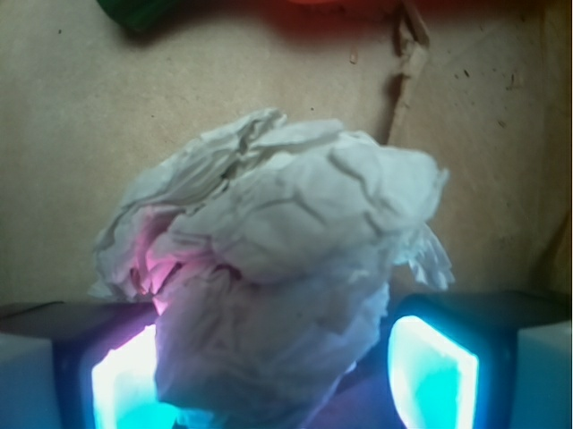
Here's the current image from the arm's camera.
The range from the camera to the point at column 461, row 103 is 0.089 m.
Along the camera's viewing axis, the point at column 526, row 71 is 0.090 m out.
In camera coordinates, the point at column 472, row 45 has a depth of 0.090 m.
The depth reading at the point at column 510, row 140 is 0.090 m.
